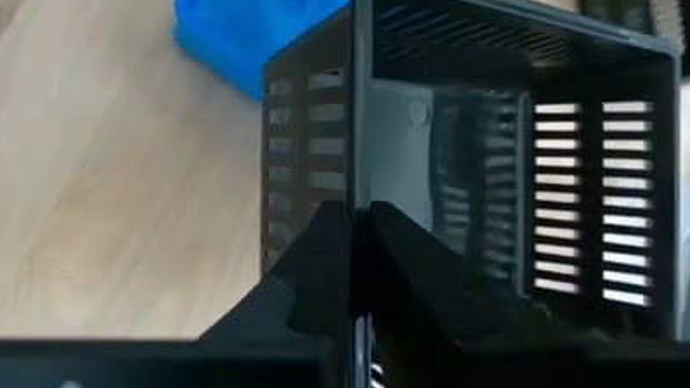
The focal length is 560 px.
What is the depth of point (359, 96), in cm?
10.2
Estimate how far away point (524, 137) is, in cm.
18.6
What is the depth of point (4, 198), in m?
0.201
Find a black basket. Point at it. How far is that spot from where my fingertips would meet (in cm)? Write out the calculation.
Where the fingertips would meet: at (354, 222), depth ≈ 10.9 cm
Black basket: at (467, 106), depth ≈ 17.9 cm
Ahead = object depth - fingertip depth = 17.9 - 10.9 = 7.0 cm
Right of the fingertips ≈ 4.3 cm
Down from the fingertips ≈ -2.5 cm
Straight-line distance = √(ahead² + right² + down²) = √(7.0² + 4.3² + (-2.5)²) = 8.6 cm
